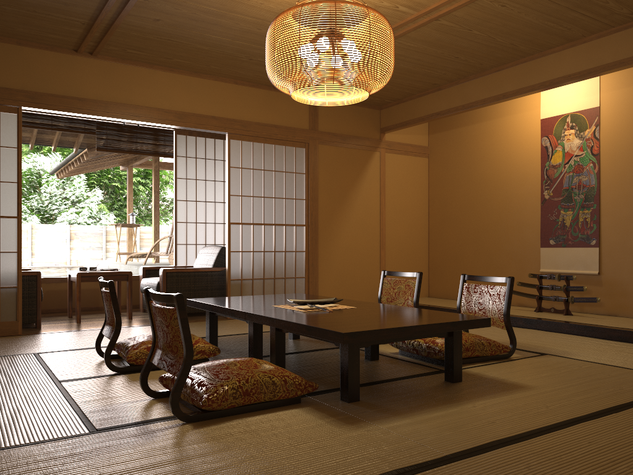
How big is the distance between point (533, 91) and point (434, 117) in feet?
4.02

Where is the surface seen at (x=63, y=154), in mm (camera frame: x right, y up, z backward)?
(-8663, 3199, -18756)

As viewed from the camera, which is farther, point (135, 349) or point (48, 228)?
point (48, 228)

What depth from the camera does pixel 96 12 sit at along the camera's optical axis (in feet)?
13.4

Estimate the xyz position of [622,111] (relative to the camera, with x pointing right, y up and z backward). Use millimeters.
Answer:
(2876, 1290, -5146)

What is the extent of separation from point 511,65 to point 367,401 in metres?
3.91

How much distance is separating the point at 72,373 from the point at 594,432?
274cm

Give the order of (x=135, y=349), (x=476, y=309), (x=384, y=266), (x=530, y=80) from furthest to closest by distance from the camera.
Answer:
1. (x=384, y=266)
2. (x=530, y=80)
3. (x=476, y=309)
4. (x=135, y=349)

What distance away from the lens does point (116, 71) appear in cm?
508

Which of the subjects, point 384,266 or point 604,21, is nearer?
point 604,21

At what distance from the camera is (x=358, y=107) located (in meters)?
6.63

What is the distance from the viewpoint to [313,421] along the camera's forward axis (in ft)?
7.62

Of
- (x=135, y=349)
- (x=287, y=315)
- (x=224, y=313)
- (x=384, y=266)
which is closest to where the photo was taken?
(x=287, y=315)

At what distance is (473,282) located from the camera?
6636mm

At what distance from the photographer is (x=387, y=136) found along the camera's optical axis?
6877mm

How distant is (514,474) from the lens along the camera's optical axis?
5.83ft

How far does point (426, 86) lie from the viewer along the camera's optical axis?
5963 millimetres

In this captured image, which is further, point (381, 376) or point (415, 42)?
point (415, 42)

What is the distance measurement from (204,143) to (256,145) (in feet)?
10.00

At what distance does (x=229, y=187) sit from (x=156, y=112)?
1.02 meters

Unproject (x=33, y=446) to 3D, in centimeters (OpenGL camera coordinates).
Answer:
(-105, -73, -203)

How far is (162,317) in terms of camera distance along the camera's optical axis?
2427 mm

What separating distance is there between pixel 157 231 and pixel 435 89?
5.79 meters
